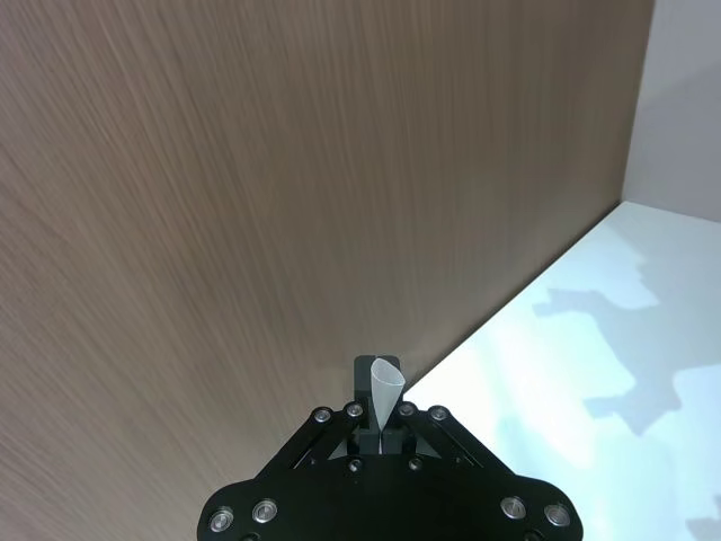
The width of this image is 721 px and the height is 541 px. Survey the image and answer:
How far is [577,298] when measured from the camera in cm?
54.4

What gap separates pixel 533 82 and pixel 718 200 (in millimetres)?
366

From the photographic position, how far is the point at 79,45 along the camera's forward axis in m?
0.199

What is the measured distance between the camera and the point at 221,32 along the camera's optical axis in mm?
235

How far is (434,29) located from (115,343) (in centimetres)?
30.7

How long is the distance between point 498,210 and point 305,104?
269 mm

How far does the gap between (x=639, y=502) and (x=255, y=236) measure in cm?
36.3

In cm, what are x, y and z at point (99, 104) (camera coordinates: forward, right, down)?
(21.2, -12.5, -8.1)

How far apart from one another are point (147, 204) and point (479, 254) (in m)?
0.344

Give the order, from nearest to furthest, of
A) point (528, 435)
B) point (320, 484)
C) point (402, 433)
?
point (320, 484)
point (402, 433)
point (528, 435)

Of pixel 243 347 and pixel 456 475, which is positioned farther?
pixel 243 347

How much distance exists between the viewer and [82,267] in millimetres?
233

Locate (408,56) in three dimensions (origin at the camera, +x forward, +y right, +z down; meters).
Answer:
(0.322, 0.036, -0.158)

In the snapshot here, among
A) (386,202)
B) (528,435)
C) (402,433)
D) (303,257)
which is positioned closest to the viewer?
(402,433)

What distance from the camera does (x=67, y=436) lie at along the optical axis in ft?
0.856

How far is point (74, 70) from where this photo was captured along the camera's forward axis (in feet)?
0.660

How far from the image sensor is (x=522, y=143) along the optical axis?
0.459m

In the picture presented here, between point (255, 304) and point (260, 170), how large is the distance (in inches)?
3.73

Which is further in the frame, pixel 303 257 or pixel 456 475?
pixel 303 257

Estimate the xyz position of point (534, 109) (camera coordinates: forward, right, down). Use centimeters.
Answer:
(45.2, 17.9, -16.7)

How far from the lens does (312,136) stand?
11.63 inches

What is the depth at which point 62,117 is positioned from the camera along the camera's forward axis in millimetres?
204

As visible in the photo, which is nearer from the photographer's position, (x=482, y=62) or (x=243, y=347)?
(x=243, y=347)
